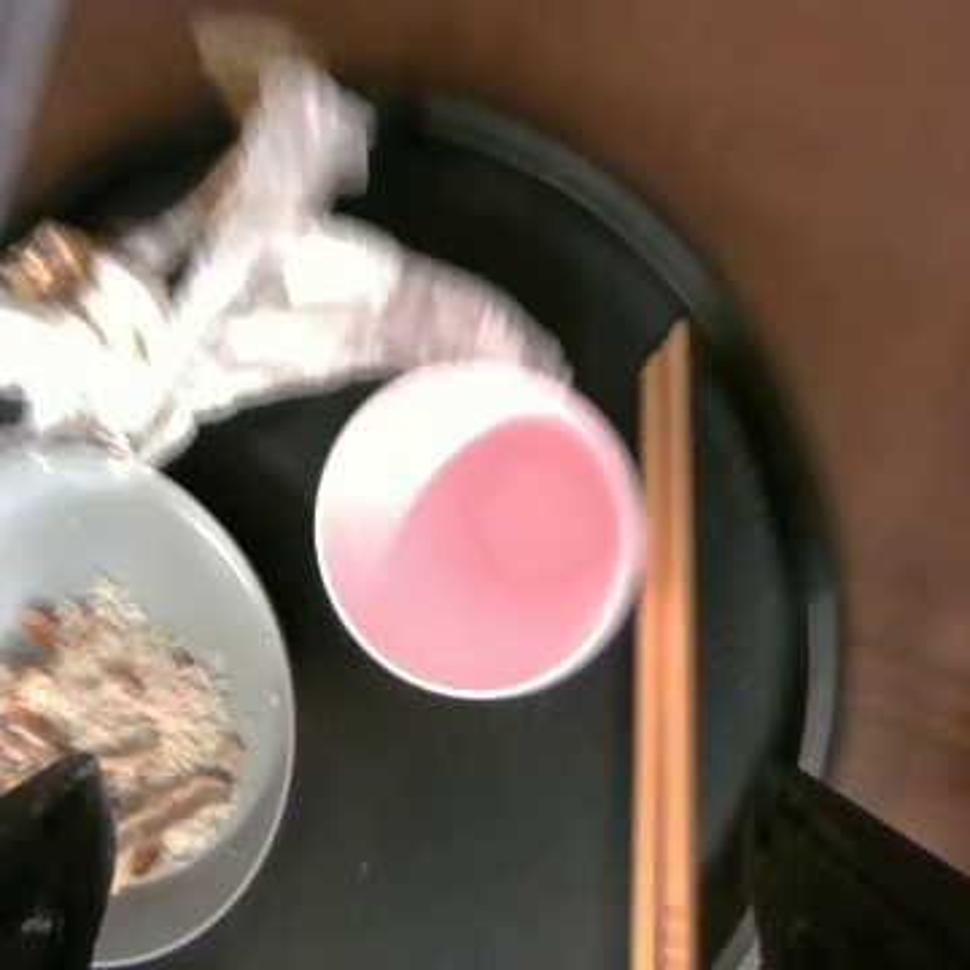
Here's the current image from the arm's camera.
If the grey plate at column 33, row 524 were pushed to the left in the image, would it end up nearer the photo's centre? no
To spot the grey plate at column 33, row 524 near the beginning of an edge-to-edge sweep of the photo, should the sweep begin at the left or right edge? left
